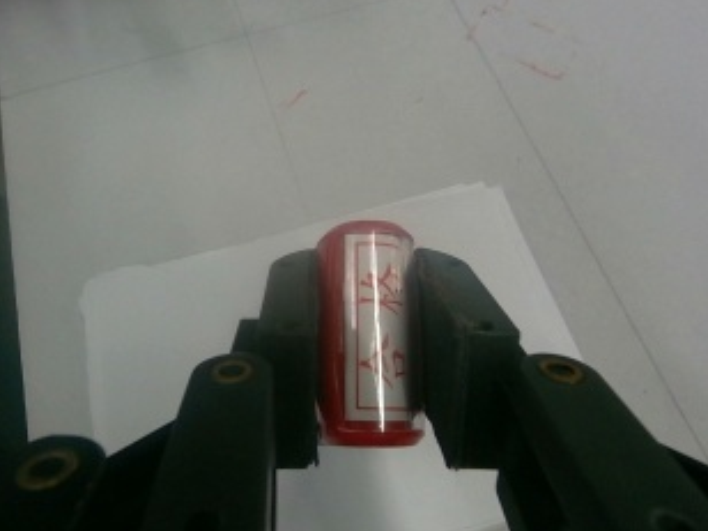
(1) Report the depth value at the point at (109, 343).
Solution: approx. 16.2 cm
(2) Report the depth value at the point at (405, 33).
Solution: approx. 21.5 cm
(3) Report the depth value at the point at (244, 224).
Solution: approx. 18.0 cm
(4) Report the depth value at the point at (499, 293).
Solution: approx. 17.2 cm
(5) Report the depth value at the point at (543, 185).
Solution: approx. 19.0 cm
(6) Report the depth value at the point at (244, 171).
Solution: approx. 18.8 cm
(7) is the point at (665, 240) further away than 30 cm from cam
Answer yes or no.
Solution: no
